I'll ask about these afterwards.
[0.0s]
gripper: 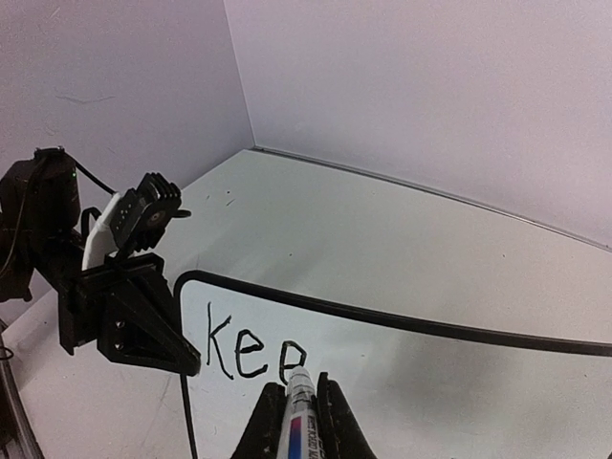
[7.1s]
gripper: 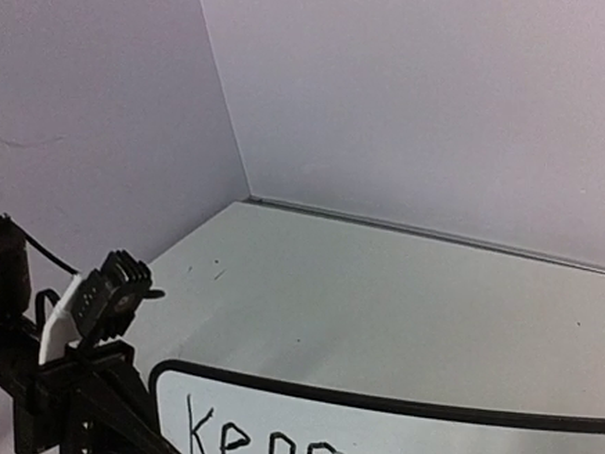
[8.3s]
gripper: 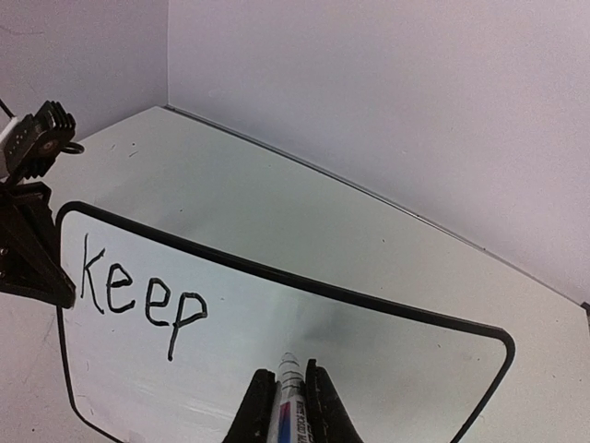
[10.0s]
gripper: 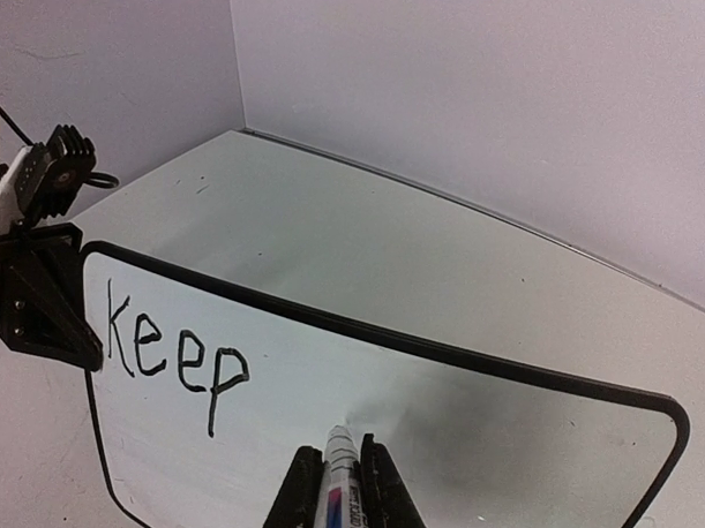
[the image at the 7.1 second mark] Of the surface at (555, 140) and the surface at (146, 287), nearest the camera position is the surface at (146, 287).
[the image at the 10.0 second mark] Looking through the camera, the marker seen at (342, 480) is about 3.0 inches away.
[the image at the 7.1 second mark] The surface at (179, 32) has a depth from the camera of 29.8 inches.
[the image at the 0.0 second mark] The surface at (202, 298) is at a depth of 7.5 inches.
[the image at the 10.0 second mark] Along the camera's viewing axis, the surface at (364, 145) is 26.2 inches out.
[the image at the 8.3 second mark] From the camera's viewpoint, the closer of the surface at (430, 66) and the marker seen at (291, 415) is the marker seen at (291, 415).
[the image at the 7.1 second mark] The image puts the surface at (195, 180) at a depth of 33.3 inches.
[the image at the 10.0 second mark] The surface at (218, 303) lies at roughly 6.2 inches from the camera.
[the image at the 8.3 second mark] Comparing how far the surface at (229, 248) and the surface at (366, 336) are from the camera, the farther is the surface at (229, 248).
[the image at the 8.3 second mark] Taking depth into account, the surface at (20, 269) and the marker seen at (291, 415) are 8.5 inches apart.
